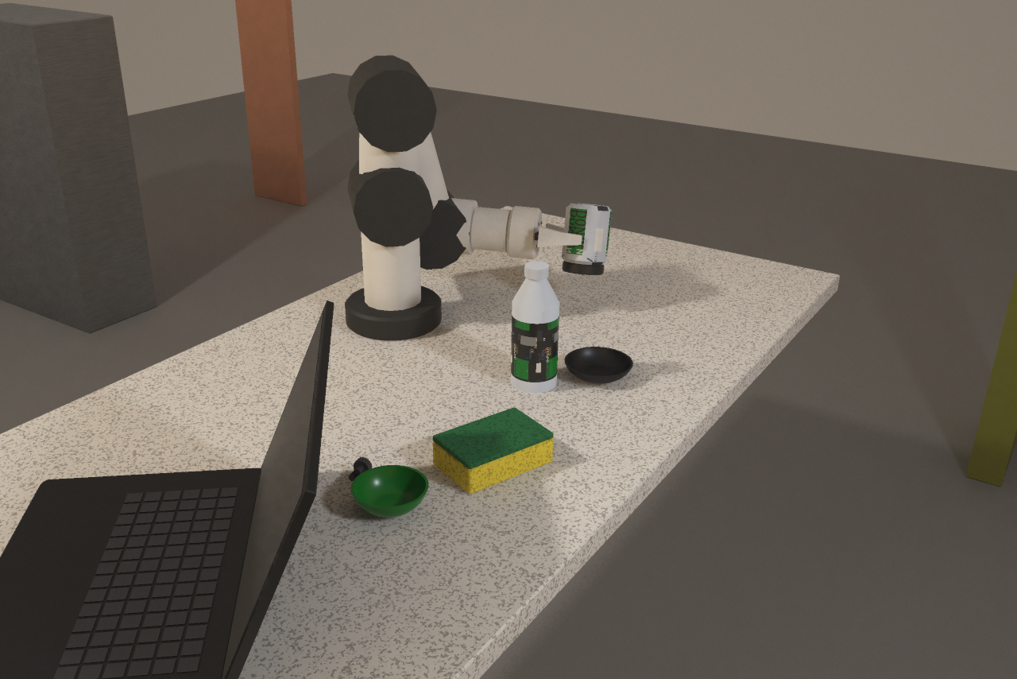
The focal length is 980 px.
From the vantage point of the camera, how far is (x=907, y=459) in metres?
2.41

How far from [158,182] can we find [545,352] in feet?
12.33

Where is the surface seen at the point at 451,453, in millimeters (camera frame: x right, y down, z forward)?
(-61, 122, 1040)

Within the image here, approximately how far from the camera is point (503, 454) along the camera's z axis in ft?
3.41

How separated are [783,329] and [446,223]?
1.697 feet

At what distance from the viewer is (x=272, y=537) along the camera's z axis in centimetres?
75.9

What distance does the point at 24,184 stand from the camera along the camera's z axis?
2909 millimetres

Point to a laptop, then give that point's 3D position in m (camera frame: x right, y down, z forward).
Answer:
(161, 557), at (-0.324, 0.204, 0.911)

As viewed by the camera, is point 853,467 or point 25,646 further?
point 853,467

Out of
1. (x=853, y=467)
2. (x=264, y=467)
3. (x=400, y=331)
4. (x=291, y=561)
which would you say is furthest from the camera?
(x=853, y=467)

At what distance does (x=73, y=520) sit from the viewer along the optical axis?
37.90 inches

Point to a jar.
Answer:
[592, 240]

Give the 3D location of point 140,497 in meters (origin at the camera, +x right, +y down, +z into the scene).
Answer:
(-0.377, 0.161, 0.998)

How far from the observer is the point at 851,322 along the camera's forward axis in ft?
10.36

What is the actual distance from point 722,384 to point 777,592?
0.85 metres

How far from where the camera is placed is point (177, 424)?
1158 mm

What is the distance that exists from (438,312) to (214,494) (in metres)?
0.49

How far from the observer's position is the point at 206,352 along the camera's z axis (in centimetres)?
133.3

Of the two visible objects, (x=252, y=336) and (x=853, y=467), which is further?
(x=853, y=467)
